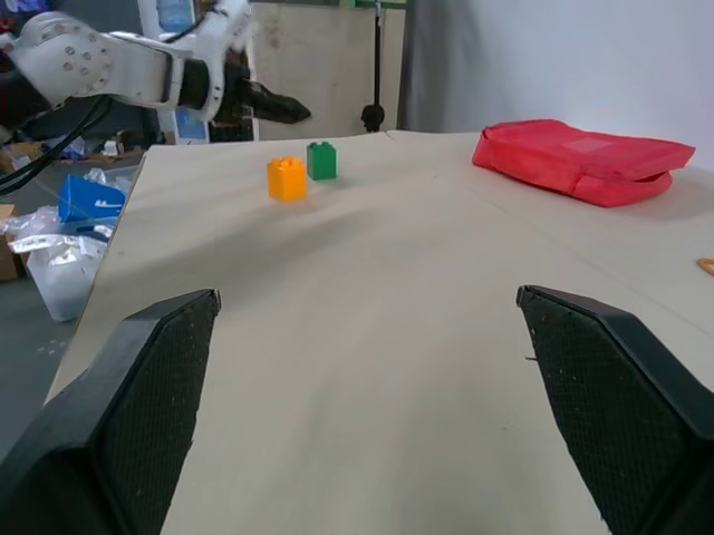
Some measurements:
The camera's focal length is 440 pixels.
less depth (the green cube at pixel (320, 153) vs the yellow-orange cube at pixel (286, 173)) ... the yellow-orange cube
required jaw opening for the green cube at pixel (320, 153) ... 3.5 centimeters
the yellow-orange cube at pixel (286, 173) est. width ... 4.1 centimeters
